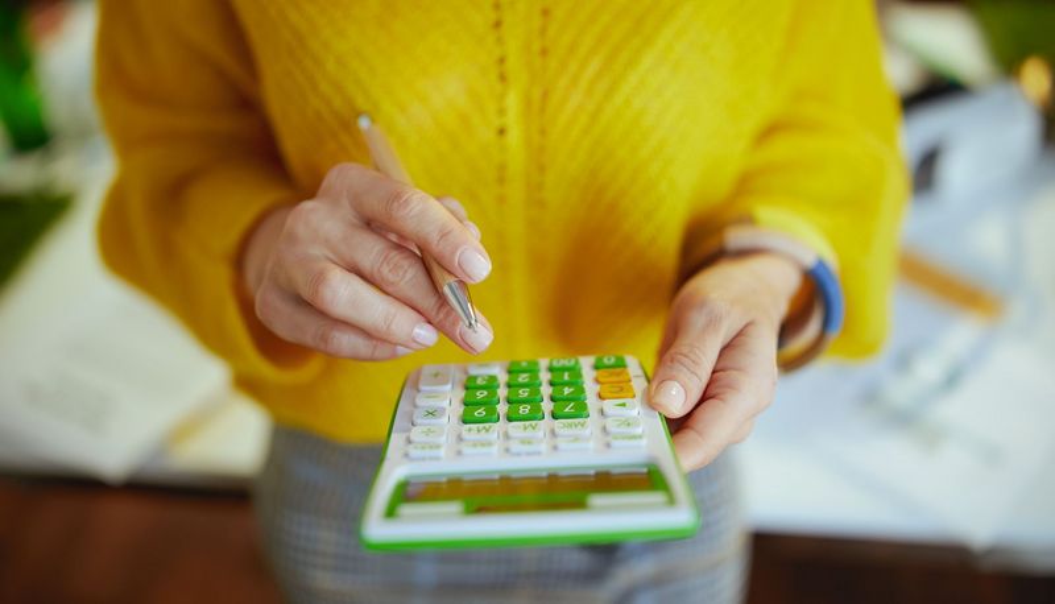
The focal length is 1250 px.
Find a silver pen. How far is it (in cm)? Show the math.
Location: (430, 264)
Endpoints: (361, 114), (472, 330)
Span in pixels = √((472 − 361)² + (330 − 114)²) = 243 px
True span ≈ 9.0 cm
Distance = focal length × true span ÷ span in pixels = 1250 × 9.0 ÷ 243 = 46.3 cm
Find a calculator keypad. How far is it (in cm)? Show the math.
Location: (526, 408)
Endpoints: (410, 418), (653, 413)
Span in pixels = √((653 − 410)² + (418 − 413)²) = 243 px
True span ≈ 8.9 cm
Distance = focal length × true span ÷ span in pixels = 1250 × 8.9 ÷ 243 = 45.8 cm
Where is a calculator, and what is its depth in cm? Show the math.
Location: (526, 458)
Endpoints: (379, 468), (671, 453)
Span in pixels = √((671 − 379)² + (468 − 453)²) = 292 px
True span ≈ 10.2 cm
Distance = focal length × true span ÷ span in pixels = 1250 × 10.2 ÷ 292 = 43.7 cm
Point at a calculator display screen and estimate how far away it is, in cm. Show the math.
Location: (536, 491)
Endpoints: (393, 496), (665, 485)
Span in pixels = √((665 − 393)² + (496 − 485)²) = 272 px
True span ≈ 9.2 cm
Distance = focal length × true span ÷ span in pixels = 1250 × 9.2 ÷ 272 = 42.3 cm
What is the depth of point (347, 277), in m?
0.48
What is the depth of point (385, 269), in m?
0.47
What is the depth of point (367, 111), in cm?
53.8
